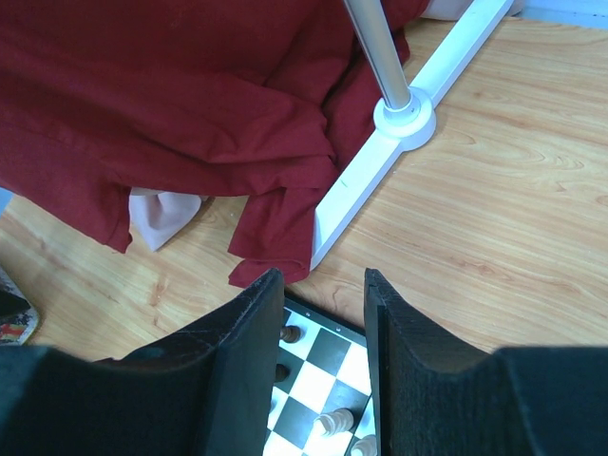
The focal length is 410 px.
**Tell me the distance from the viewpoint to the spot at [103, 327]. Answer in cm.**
47.5

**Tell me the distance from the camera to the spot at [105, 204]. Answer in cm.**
32.5

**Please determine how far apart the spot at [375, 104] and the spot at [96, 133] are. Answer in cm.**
24.8

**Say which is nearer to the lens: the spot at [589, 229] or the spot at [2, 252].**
spot at [589, 229]

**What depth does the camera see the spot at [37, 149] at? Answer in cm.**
28.3

